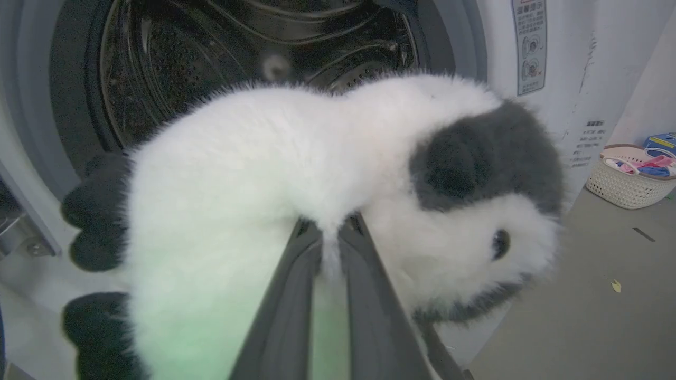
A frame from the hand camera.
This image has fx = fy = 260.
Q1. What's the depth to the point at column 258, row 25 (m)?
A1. Close to 0.457 m.

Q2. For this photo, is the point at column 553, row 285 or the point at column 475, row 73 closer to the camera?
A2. That would be the point at column 475, row 73.

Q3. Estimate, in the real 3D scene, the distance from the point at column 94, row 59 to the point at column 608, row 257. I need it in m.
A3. 1.138 m or so.

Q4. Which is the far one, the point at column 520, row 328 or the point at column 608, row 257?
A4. I think the point at column 608, row 257.

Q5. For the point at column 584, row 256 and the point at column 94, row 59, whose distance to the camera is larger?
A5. The point at column 584, row 256.

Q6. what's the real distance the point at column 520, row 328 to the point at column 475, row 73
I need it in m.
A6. approx 0.615 m

